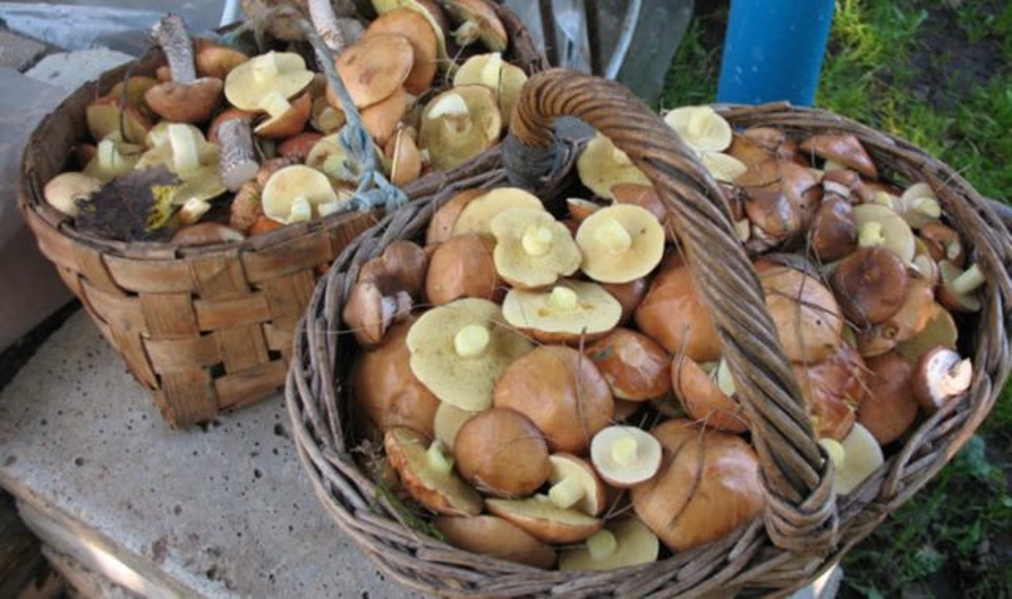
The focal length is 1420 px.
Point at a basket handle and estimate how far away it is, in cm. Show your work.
Position in the image: (715, 283)
Edges: (563, 70), (834, 539)
Size in pixels = √((834 - 563)² + (539 - 70)²) = 542 px
True size ≈ 29.0 cm
Distance from the camera = focal length × true size / size in pixels = 1420 × 29.0 / 542 = 76.0 cm
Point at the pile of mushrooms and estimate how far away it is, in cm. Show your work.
Position in the image: (633, 350)
Edges: (362, 421), (970, 259)
Size in pixels = √((970 - 362)² + (421 - 259)²) = 629 px
True size ≈ 39.9 cm
Distance from the camera = focal length × true size / size in pixels = 1420 × 39.9 / 629 = 90.1 cm
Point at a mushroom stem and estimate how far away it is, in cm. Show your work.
Position in the image: (236, 154)
Edges: (236, 119), (237, 190)
Size in pixels = √((237 - 236)² + (190 - 119)²) = 71 px
True size ≈ 5.5 cm
Distance from the camera = focal length × true size / size in pixels = 1420 × 5.5 / 71 = 110.0 cm
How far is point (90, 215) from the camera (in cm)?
103.4
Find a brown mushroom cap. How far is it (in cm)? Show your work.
Position in the image: (696, 492)
Edges: (653, 531), (743, 441)
Size in pixels = √((743 - 653)² + (531 - 441)²) = 127 px
True size ≈ 7.5 cm
Distance from the camera = focal length × true size / size in pixels = 1420 × 7.5 / 127 = 83.9 cm
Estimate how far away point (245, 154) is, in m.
1.088
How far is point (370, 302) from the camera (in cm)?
91.0
